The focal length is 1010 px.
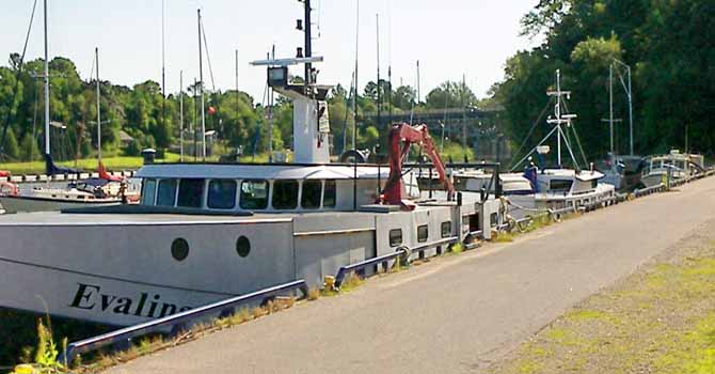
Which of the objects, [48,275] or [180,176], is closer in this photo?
[48,275]

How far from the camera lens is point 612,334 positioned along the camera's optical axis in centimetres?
1266

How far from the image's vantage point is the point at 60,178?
207 ft

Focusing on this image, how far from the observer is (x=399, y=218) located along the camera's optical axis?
70.8 feet

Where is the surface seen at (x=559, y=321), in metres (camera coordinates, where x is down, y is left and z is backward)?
(1.83, -2.76, -13.76)

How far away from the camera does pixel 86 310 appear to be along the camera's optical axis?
1638 centimetres

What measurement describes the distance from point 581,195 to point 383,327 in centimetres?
3045

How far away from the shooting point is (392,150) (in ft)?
74.4

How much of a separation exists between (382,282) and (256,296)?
12.9 feet

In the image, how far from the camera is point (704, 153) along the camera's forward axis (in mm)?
75750

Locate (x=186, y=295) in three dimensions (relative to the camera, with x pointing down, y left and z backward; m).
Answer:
(1.82, 2.89, -16.98)

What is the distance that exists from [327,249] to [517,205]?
19.8 m

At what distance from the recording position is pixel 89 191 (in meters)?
47.7

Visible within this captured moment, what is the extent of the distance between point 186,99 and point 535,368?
2489 inches

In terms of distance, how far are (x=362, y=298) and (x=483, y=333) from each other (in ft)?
11.4

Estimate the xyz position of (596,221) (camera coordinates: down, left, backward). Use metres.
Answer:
(1.11, -7.61, -32.16)

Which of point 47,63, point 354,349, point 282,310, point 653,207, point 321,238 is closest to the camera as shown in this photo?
point 354,349

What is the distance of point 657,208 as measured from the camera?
3669cm

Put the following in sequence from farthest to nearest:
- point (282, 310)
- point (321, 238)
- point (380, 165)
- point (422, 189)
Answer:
point (422, 189) → point (380, 165) → point (321, 238) → point (282, 310)

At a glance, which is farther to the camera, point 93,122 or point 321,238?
point 93,122

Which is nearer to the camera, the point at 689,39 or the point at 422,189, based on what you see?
the point at 422,189

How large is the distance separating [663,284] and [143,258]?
8611 millimetres

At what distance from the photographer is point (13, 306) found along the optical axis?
16.1 meters
